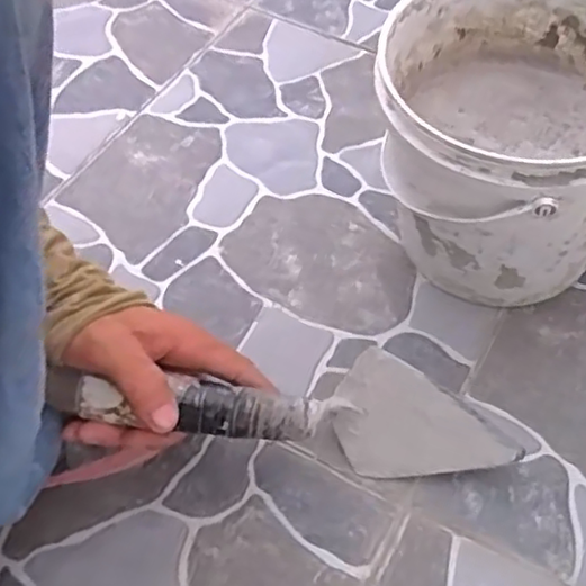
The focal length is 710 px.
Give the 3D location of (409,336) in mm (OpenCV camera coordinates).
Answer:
(94, 35, 559)

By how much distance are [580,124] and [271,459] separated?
1.136 feet

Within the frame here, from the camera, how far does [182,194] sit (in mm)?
664

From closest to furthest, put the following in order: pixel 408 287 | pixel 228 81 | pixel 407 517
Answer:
1. pixel 407 517
2. pixel 408 287
3. pixel 228 81

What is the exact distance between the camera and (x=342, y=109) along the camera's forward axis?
0.706 m

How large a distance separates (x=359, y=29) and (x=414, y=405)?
18.00 inches

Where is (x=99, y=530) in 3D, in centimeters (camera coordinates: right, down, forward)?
(-12.4, 15.7, 50.7)

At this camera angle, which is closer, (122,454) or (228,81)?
(122,454)

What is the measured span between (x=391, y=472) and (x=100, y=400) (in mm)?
197

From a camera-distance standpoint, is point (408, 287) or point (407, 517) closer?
point (407, 517)

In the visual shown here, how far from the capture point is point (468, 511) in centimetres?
47.8

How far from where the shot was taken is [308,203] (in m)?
0.645

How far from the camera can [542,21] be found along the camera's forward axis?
532mm

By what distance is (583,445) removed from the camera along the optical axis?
48.9cm

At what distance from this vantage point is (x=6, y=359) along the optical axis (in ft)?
1.095

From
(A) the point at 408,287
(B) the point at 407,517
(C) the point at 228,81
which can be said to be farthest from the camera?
(C) the point at 228,81

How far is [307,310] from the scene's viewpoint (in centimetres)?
58.1

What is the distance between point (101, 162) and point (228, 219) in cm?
14.3

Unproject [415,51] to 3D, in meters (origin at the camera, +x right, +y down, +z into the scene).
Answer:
(0.093, -0.184, 0.523)

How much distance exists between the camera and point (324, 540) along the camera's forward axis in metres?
0.483

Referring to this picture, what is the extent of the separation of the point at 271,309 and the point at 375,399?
0.133m

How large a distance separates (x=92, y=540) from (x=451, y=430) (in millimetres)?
248
